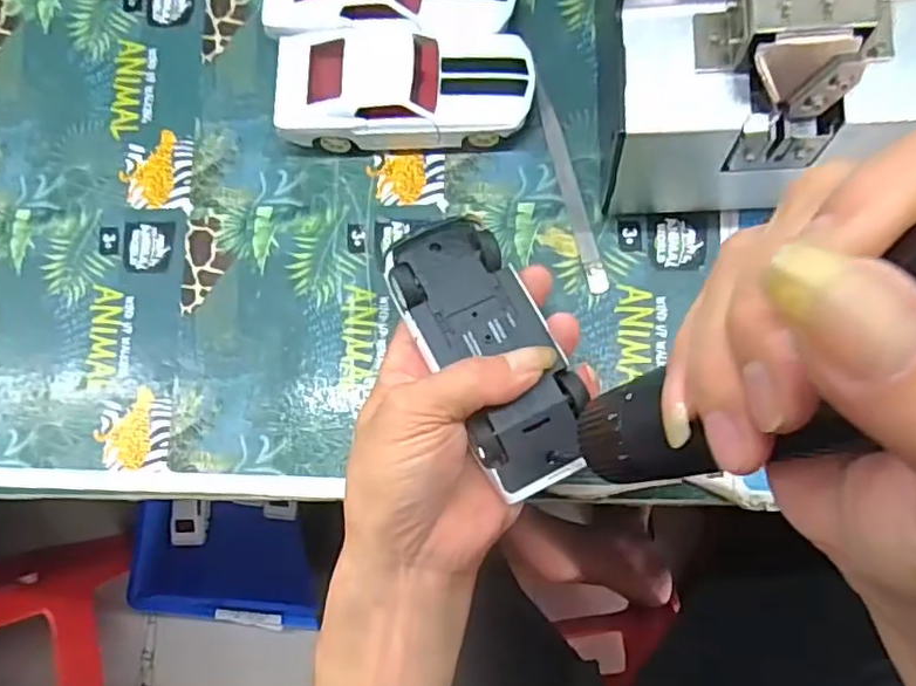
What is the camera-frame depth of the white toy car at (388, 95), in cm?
35.0
